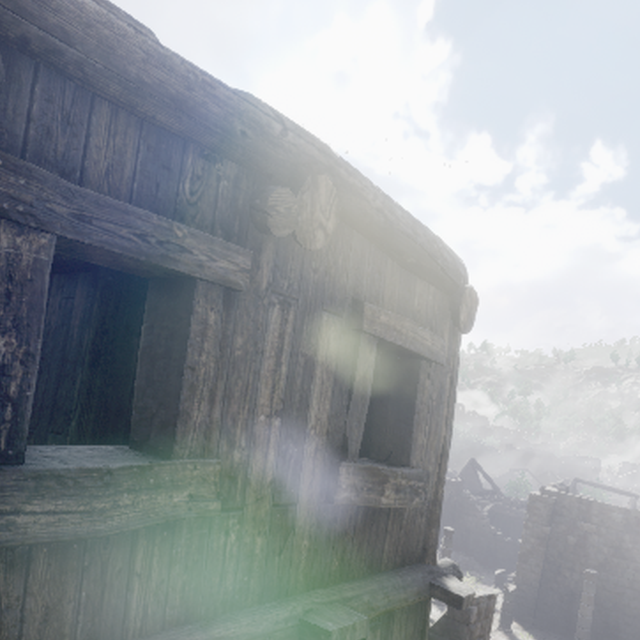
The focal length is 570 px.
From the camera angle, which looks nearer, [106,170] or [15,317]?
[15,317]

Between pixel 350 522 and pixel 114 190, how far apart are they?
2.70 meters

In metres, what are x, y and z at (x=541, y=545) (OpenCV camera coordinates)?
(11.27, 11.46, 27.03)

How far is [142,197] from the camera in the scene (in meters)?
2.73

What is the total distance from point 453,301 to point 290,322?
220 cm

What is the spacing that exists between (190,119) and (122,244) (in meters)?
0.74

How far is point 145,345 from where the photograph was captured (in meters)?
3.03

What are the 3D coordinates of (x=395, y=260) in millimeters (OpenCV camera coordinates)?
(581, -424, 4438)

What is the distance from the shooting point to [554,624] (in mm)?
26060

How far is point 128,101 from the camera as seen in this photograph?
105 inches

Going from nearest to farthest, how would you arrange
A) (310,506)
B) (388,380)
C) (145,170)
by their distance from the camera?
(145,170) < (310,506) < (388,380)

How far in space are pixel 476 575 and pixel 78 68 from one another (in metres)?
37.5

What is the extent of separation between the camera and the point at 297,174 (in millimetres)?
3460

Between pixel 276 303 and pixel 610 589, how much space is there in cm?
2882

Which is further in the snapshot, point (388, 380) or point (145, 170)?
point (388, 380)

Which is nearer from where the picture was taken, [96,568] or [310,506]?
[96,568]

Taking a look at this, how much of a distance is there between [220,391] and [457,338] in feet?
9.36

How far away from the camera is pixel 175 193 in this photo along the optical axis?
288cm

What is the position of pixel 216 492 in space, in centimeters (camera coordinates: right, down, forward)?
(-55, 92, 290)

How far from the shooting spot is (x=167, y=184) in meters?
2.84

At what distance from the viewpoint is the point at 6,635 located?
6.98 feet

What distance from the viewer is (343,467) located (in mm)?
3729

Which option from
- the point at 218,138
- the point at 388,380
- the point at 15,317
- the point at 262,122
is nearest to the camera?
the point at 15,317
